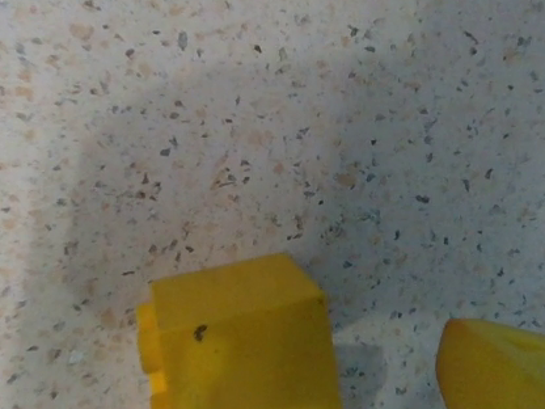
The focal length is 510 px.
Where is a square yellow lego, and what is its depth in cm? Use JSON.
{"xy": [235, 337], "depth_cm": 11.3}
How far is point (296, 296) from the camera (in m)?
0.117
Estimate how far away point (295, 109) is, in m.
0.140
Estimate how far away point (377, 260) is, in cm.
14.8
